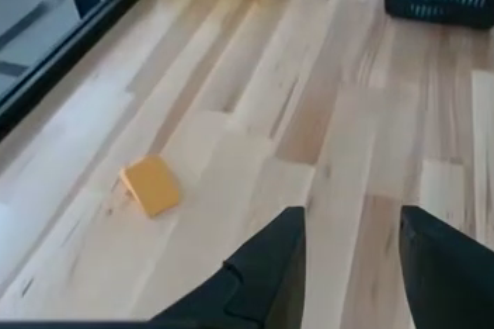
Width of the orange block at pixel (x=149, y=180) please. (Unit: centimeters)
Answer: 3.3 cm.
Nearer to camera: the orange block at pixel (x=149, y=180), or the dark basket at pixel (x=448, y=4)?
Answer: The orange block.
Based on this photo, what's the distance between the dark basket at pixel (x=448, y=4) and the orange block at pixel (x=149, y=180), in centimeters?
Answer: 37.7 cm.
